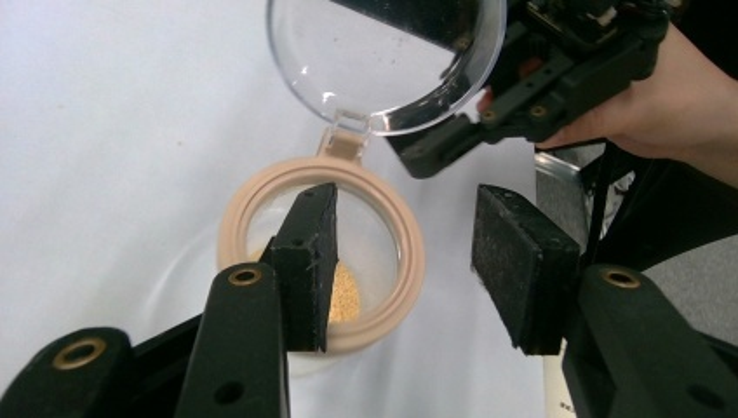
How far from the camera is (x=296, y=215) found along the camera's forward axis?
3.53 inches

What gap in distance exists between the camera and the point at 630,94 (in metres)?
0.19

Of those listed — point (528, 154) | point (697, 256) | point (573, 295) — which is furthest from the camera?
point (697, 256)

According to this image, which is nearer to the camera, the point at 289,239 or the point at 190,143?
the point at 289,239

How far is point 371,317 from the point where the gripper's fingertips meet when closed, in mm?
41

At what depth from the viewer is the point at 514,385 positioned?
239 millimetres

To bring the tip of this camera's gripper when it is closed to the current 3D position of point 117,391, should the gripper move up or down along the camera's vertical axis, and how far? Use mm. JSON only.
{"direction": "down", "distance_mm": 20}

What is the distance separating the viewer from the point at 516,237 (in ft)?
0.26

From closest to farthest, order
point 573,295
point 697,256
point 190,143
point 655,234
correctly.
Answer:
point 573,295, point 190,143, point 655,234, point 697,256

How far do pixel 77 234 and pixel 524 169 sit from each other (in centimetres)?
33.0

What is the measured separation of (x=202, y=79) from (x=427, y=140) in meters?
0.18

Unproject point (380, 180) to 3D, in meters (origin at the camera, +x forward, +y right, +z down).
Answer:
(0.164, 0.006, -0.012)

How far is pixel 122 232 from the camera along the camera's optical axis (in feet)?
0.69

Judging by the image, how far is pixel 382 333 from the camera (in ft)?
0.44

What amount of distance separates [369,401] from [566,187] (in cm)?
138.4

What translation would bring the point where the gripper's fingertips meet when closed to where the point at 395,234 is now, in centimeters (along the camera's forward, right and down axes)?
(4.5, 0.1, 0.4)

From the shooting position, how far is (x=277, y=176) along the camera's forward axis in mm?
151

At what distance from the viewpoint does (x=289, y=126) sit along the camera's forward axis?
280 millimetres

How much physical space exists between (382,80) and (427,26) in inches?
1.02

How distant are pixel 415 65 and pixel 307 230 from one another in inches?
3.50

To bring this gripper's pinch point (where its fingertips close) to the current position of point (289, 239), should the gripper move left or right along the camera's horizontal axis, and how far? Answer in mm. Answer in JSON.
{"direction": "left", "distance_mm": 27}

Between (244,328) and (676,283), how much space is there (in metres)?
1.58

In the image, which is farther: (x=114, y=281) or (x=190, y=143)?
(x=190, y=143)

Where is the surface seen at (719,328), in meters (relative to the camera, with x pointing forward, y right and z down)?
(1.198, 1.127, 0.384)

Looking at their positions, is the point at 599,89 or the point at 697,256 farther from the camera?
the point at 697,256

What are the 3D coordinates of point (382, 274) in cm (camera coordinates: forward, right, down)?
(24.6, 1.0, 4.3)

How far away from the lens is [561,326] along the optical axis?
76 mm
